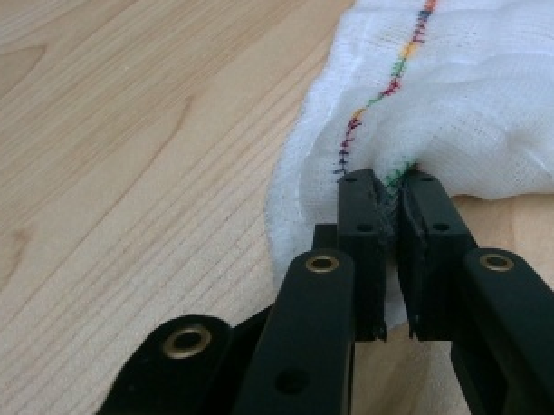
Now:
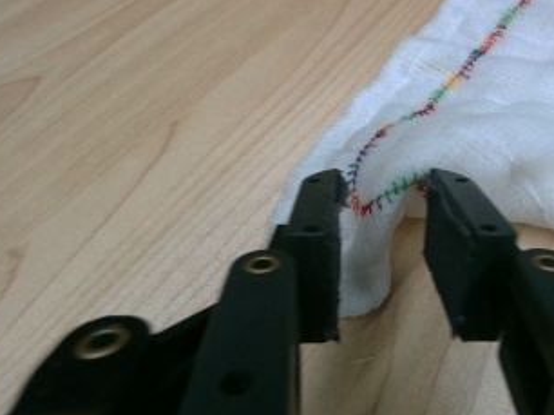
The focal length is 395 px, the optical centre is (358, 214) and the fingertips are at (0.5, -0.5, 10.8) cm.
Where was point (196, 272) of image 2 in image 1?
[214, 261]
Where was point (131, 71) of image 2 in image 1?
[143, 41]
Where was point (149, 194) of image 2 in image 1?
[163, 175]
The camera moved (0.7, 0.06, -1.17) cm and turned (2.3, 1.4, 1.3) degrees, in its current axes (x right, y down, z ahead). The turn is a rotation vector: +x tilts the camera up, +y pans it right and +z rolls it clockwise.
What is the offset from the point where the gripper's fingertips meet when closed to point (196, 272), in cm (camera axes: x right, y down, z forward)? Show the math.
In image 1: (214, 261)
Lens distortion: small
Corrected for the turn = (214, 261) rotated by (-2.3, -1.4, -1.3) degrees = (203, 281)
Shift in y = 281 − 272 = 9 px, too small to triangulate
Estimated depth ≈ 12.1 cm
Right of the camera = (x − centre x) × depth ÷ focal length = (196 − 358) × 12.1 ÷ 395 = -5.0 cm
Down from the camera = (y − centre y) × depth ÷ focal length = (272 − 214) × 12.1 ÷ 395 = 1.8 cm
From the fingertips = (right, down, depth) − fingertips = (-5.0, 1.8, 12.1) − (0.5, -0.5, 10.8) = (-5.5, 2.3, 1.3) cm
Between the fingers? no
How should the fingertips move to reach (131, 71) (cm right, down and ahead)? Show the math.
In image 1: (143, 41)
Lens distortion: small
Corrected for the turn = (143, 41) rotated by (-2.3, -1.4, -1.3) degrees = (130, 62)
Shift in y = 62 − 71 = -9 px, too small to triangulate
Estimated depth ≈ 15.9 cm
Right of the camera ≈ -9.3 cm
Down from the camera ≈ -5.8 cm
From the fingertips = (right, down, depth) − fingertips = (-9.3, -5.8, 15.9) − (0.5, -0.5, 10.8) = (-9.8, -5.3, 5.1) cm
Between the fingers? no
